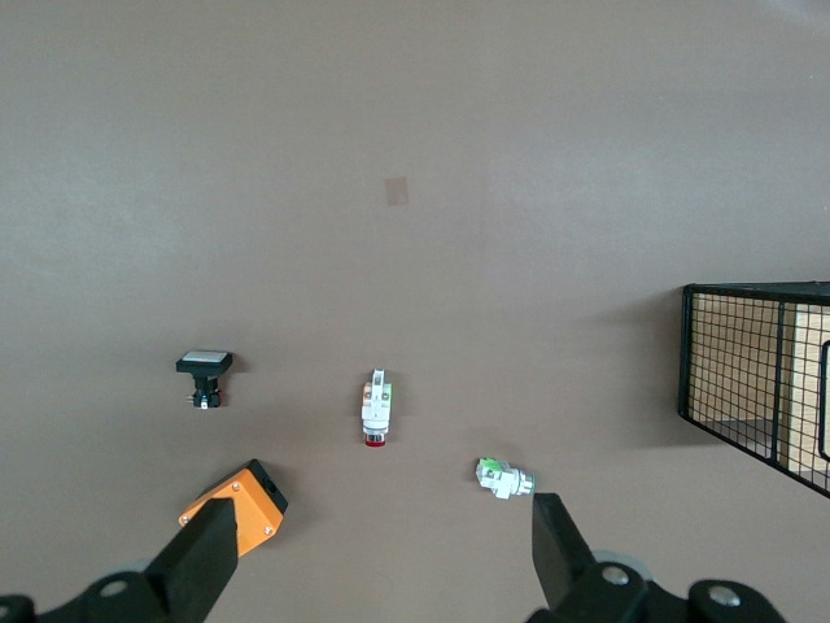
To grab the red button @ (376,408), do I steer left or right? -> Left.
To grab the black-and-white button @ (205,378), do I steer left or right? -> Left.
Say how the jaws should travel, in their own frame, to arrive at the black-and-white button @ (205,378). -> Left by 8.8 in, then down by 1.5 in, then forward by 14.9 in.
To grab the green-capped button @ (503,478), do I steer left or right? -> Right.
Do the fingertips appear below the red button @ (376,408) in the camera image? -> Yes.
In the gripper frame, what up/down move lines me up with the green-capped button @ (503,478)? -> Down by 5.9 in.
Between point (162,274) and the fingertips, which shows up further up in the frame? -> Point (162,274).
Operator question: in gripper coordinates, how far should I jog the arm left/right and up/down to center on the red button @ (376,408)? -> Left by 1.4 in, then down by 2.7 in.
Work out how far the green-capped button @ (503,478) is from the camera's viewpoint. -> 21.9 in.
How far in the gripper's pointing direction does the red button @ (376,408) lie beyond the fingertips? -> 14.8 in.
